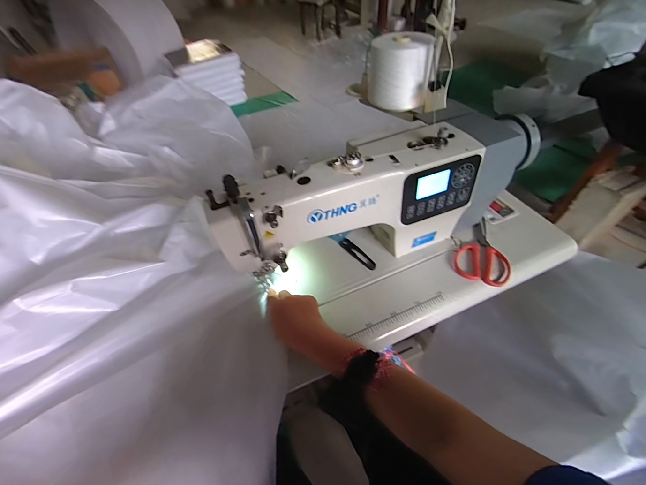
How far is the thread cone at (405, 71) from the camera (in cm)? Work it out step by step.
Endpoints: (400, 31), (400, 112)
Real size: about 22.4 cm
Apparent size = 112 - 31 = 81 px
Focal length: about 290 px
Depth = focal length * real size / apparent size = 290 * 22.4 / 81 = 80.2 cm
